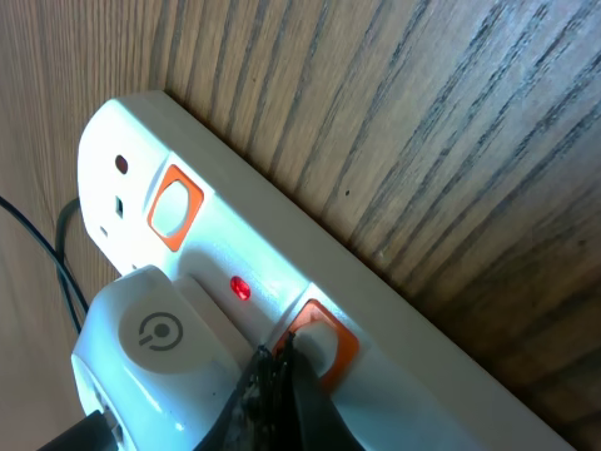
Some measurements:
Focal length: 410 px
Prompt: which is nearer, the surface at (189,67) or the surface at (579,171)
A. the surface at (189,67)
B. the surface at (579,171)
Response: B

Prompt: If I'm looking through this camera, how far away is the surface at (296,199)?
A. 28 centimeters
B. 18 centimeters
C. 7 centimeters
D. 11 centimeters
Response: D

Prompt: Work out how far the surface at (199,109) is from the camera's viewpoint.
A. 57 centimeters
B. 13 centimeters
C. 120 centimeters
D. 27 centimeters
Response: B

Prompt: Checking: how far is the surface at (279,315) from my camera right now?
A. 5 centimeters
B. 10 centimeters
Response: B

Prompt: distance camera the surface at (107,333)
A. 2 centimeters
B. 4 centimeters
C. 9 centimeters
D. 6 centimeters
Response: C

Prompt: Depth reading at the surface at (450,191)?
A. 8 centimeters
B. 4 centimeters
C. 1 centimeter
D. 2 centimeters
Response: A

